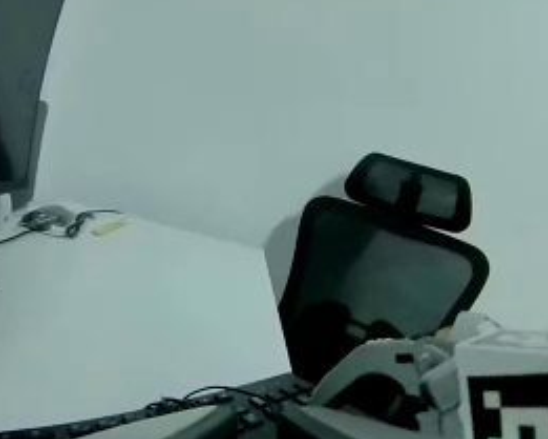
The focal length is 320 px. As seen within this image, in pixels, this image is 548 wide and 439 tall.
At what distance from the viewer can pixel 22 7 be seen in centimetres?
30.9

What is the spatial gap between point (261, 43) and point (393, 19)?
41.9cm

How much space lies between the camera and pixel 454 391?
15.1cm

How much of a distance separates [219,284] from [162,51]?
0.669 m

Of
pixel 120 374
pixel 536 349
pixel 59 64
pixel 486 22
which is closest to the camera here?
pixel 536 349

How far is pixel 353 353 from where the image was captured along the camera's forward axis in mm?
225

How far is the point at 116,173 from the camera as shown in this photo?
85.1cm

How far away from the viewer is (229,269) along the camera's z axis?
66.1cm

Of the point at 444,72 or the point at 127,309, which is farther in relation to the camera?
the point at 444,72

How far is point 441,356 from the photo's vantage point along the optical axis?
182 mm

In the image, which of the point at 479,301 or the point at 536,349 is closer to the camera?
the point at 536,349

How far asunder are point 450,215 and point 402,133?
11.98 inches

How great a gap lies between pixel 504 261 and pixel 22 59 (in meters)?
1.477

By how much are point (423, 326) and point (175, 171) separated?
31.07 inches

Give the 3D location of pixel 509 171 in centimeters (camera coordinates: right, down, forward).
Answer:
(85.0, -18.7, 100.8)

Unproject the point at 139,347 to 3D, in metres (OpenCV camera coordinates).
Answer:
(-0.158, 0.150, 0.333)

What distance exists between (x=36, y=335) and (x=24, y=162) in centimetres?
29.4

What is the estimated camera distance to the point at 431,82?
36.20 inches

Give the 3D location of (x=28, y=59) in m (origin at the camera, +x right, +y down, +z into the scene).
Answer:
(-0.349, -0.239, 0.361)

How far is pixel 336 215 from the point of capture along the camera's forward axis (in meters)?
0.895

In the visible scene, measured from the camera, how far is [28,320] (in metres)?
0.300

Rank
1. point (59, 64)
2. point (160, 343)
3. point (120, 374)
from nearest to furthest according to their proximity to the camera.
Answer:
1. point (120, 374)
2. point (160, 343)
3. point (59, 64)

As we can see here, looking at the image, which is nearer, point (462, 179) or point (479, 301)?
point (462, 179)
